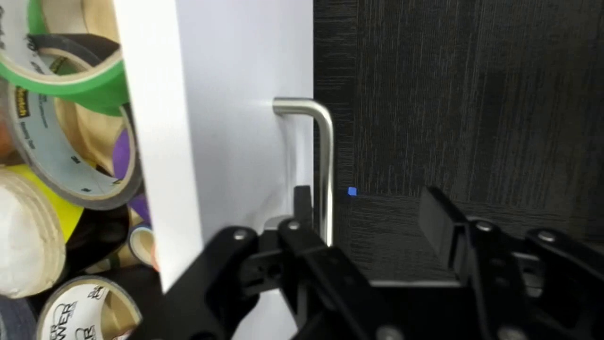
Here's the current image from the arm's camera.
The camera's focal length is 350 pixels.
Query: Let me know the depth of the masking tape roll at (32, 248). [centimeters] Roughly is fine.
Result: The distance from the camera to the masking tape roll at (32, 248) is 23 centimeters.
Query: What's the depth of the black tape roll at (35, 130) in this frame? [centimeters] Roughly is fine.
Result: The z-distance from the camera to the black tape roll at (35, 130) is 21 centimeters.
